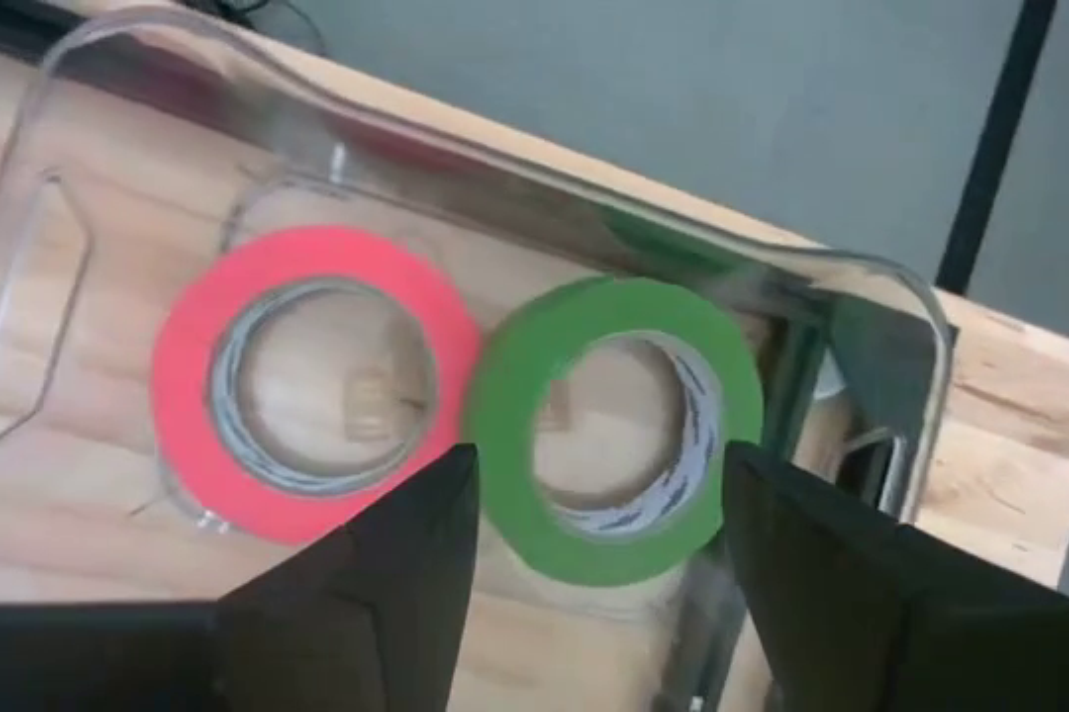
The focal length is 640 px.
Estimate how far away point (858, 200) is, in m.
1.196
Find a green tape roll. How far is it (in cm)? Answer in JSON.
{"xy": [596, 546], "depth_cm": 23.8}
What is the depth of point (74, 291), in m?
0.246
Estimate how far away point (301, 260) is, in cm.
23.5
